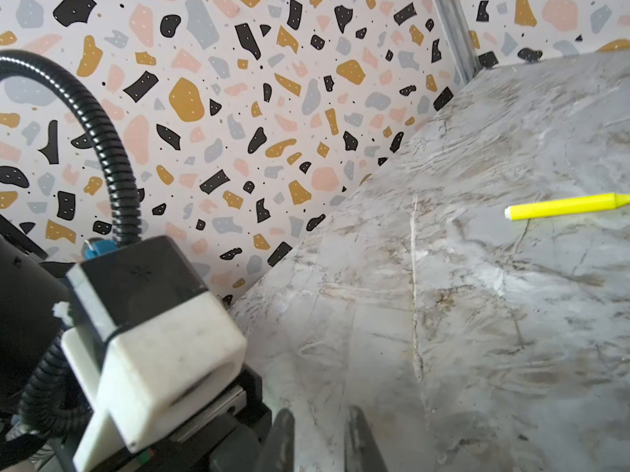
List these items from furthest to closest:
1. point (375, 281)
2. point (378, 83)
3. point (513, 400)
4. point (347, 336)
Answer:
point (378, 83), point (375, 281), point (347, 336), point (513, 400)

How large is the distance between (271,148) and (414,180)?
27.7cm

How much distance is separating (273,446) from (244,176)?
24.06 inches

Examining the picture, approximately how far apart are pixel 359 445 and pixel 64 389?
12.8 cm

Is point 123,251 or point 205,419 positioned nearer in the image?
point 123,251

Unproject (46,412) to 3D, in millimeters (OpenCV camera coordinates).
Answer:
(-104, 64, 133)

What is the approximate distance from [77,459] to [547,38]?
81.0 cm

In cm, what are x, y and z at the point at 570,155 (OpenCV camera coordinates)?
(31.3, -9.3, 41.1)

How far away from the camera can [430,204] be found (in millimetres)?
503

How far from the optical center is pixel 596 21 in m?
0.530

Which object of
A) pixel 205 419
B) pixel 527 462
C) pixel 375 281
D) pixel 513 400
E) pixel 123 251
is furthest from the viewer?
pixel 375 281

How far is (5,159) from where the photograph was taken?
1.691 ft

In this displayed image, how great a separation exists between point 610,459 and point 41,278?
344 mm

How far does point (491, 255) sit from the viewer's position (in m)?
0.376

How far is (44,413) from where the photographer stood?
133mm

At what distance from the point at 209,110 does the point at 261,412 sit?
54.5 centimetres

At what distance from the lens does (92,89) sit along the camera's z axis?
1.753 ft

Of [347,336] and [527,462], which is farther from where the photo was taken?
[347,336]

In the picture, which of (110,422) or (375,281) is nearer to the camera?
(110,422)

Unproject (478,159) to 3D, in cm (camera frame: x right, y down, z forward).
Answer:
(24.9, -11.0, 51.2)

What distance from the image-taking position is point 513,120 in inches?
20.81

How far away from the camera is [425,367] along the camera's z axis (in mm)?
331

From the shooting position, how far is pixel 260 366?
0.471 meters
